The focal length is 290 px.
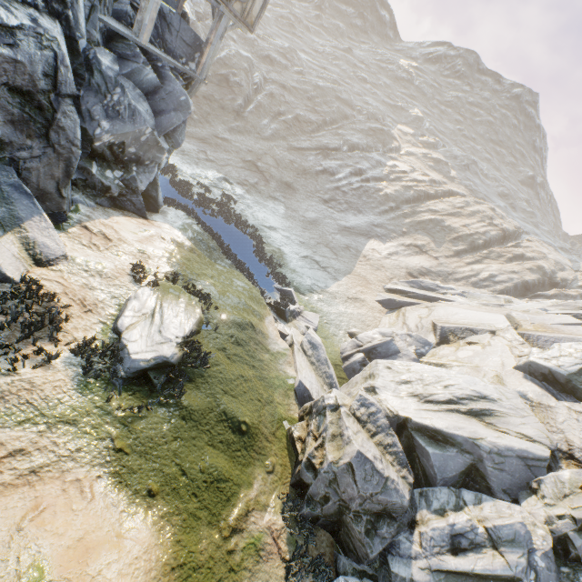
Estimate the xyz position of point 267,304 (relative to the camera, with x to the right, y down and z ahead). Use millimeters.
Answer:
(-1227, 698, 15398)

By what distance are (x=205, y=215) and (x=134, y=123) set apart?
939 cm

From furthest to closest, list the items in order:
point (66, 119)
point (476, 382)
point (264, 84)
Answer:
point (264, 84)
point (476, 382)
point (66, 119)

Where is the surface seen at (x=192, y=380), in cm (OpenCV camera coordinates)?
(-271, 246, 799)

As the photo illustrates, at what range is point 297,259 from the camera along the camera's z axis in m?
21.8

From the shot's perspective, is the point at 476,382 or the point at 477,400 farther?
the point at 476,382

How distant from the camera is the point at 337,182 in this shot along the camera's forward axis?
3331 cm

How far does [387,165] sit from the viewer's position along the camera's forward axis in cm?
3966

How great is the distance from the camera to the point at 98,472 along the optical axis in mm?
5270

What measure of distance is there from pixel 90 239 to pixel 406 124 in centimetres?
6409

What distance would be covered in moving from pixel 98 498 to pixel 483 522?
8713mm

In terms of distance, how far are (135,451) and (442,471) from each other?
27.2 ft

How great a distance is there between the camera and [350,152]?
1539 inches

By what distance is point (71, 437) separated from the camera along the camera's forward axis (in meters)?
5.36

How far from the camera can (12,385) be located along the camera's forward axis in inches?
206

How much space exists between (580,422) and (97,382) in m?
14.6

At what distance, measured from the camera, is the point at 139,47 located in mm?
12891

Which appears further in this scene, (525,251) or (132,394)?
(525,251)

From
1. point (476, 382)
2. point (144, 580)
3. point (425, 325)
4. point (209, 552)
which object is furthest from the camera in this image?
point (425, 325)

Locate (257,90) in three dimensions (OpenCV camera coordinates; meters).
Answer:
(-4.16, -25.15, 36.50)

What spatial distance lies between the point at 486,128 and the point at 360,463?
97.5 metres

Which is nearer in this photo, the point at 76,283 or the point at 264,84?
the point at 76,283

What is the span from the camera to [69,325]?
264 inches
